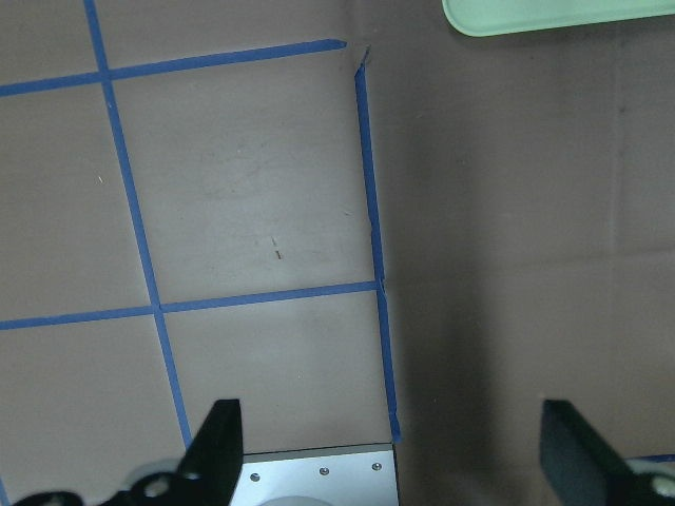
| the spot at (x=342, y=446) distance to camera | 0.572m |
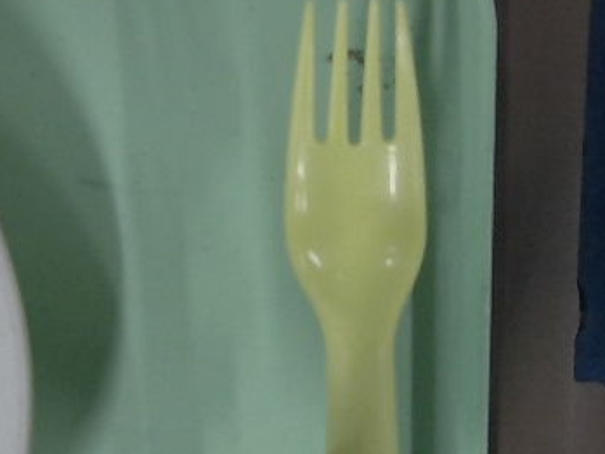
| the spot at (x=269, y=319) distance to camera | 0.179m |
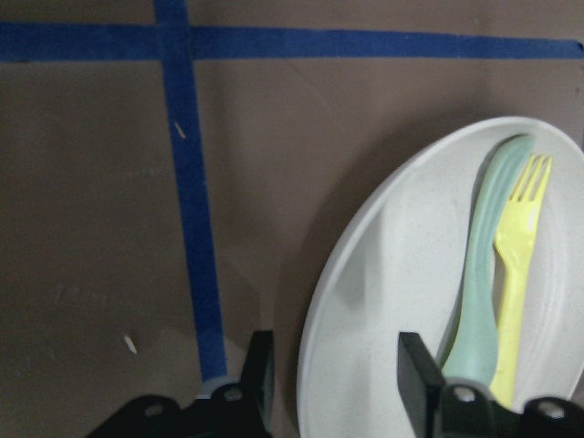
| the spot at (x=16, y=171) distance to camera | 0.123m |
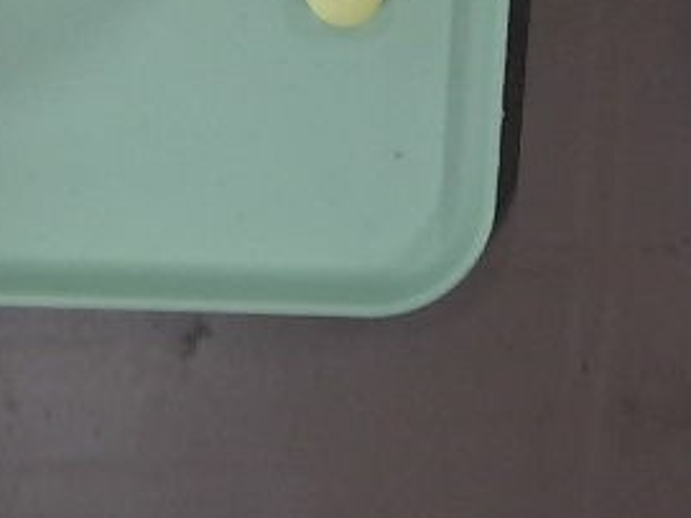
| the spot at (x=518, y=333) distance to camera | 0.349m |
